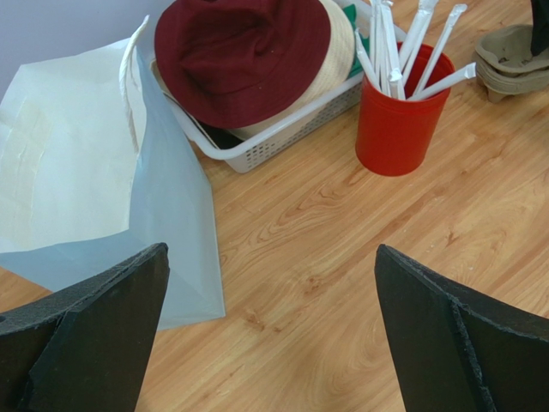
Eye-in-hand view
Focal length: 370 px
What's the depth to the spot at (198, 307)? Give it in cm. Measured from the camera, the spot at (198, 307) is 42.5 cm away.
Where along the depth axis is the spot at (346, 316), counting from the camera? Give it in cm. From the lens, the spot at (346, 316) is about 46.3 cm away.
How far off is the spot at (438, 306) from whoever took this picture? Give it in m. Measured from the camera, the spot at (438, 306) is 0.092 m away.
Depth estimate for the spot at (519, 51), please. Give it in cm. Looking through the camera, the spot at (519, 51) is about 58.2 cm away.
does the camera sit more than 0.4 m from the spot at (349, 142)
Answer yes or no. yes
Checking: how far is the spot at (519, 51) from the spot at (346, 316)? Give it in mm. The Euclidean distance from the spot at (519, 51) to the spot at (346, 316) measures 498 mm.
